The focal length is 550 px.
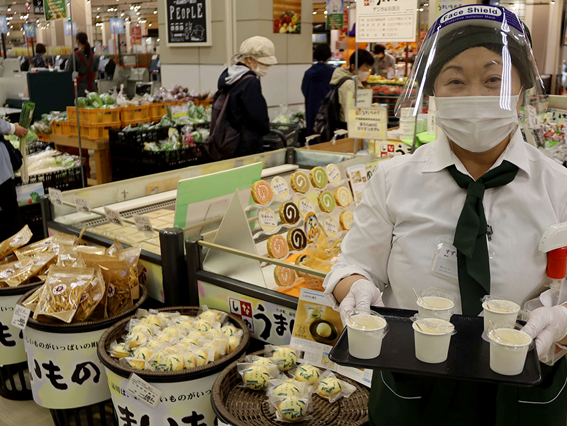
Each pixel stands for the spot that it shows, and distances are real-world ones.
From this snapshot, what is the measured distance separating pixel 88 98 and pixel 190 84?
84.2 inches

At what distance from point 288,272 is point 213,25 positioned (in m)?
6.42

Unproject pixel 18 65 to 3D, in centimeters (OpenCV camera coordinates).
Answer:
(-498, -276, 1031)

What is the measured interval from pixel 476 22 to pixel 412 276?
616mm

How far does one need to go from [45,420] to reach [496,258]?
229 cm

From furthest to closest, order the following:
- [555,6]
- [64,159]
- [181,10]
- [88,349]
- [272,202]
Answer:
1. [555,6]
2. [181,10]
3. [64,159]
4. [272,202]
5. [88,349]

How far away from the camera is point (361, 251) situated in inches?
56.9

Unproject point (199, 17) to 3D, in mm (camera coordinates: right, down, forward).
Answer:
(-1213, -2834, 7965)

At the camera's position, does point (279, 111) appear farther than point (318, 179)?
Yes

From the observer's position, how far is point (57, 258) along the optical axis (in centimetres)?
272

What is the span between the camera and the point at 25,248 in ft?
9.28

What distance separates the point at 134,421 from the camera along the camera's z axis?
200 centimetres

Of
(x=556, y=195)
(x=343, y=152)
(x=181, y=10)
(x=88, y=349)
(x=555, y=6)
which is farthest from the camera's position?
(x=555, y=6)

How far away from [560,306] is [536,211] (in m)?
0.23

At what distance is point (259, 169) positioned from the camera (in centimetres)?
296

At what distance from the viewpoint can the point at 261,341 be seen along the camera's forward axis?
2.25m

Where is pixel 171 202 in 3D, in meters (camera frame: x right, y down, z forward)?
(-0.67, -0.06, 3.25)

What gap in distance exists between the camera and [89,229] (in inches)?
114

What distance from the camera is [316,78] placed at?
6.85 m

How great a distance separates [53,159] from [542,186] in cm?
492

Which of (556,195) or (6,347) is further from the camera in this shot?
(6,347)

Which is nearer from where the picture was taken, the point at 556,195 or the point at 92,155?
the point at 556,195

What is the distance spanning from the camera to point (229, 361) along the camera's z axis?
6.52ft
